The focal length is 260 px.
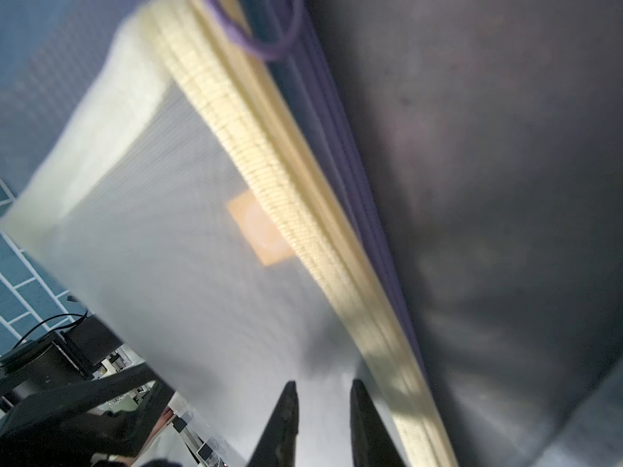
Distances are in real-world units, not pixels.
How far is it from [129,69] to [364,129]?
2.20 inches

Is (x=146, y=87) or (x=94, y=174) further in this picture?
(x=94, y=174)

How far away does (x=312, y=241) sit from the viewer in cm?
6.5

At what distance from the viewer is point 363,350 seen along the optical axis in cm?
7.9

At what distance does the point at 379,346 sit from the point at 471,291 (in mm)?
28

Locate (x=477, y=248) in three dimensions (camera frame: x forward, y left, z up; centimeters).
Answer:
(6.2, -4.0, -0.3)

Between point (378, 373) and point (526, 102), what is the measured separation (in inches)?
2.89

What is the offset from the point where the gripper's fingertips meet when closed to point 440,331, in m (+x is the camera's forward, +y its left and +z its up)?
(-0.014, -0.037, 0.025)

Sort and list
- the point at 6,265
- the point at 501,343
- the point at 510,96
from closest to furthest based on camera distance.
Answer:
the point at 510,96 < the point at 501,343 < the point at 6,265

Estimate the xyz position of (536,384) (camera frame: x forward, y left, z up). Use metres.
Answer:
(0.070, -0.062, -0.039)

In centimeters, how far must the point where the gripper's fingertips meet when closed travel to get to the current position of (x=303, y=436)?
6.2

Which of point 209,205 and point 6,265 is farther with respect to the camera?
point 6,265

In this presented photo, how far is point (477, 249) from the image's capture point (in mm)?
62

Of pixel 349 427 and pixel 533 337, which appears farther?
pixel 349 427

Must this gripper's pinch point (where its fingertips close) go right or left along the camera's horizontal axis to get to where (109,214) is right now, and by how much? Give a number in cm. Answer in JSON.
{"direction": "left", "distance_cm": 7.6}

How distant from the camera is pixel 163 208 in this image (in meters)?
0.083

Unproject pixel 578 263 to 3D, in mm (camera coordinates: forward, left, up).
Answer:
(53, -55, -6)

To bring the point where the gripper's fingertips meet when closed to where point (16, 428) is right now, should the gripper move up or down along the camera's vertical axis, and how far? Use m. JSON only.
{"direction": "down", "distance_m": 0.024}

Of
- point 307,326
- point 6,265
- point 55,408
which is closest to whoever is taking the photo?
point 307,326

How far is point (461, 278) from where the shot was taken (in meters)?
0.068

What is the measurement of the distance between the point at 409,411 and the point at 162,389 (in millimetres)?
119

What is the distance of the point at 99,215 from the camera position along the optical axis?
10.0 cm

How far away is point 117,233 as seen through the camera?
0.102 meters

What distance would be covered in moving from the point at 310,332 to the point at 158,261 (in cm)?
6.3

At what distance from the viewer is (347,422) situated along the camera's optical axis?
111 mm

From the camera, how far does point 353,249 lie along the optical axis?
6.6cm
